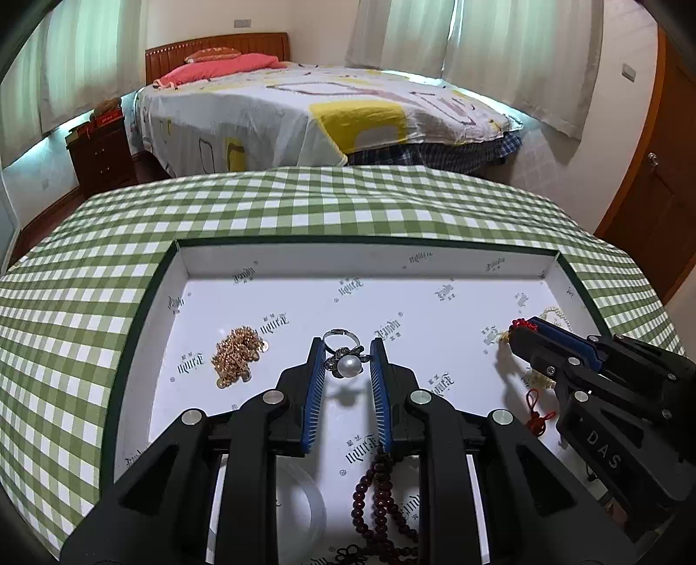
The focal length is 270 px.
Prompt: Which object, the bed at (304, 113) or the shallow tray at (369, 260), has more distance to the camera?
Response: The bed

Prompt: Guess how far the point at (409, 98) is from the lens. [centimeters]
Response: 61.7 cm

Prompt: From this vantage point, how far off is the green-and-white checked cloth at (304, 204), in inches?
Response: 9.9 in

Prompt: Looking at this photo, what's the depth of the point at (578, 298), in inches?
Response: 6.8 in

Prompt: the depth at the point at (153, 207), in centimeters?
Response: 23.4 cm

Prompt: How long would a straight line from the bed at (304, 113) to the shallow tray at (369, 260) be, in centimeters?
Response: 27.4 cm

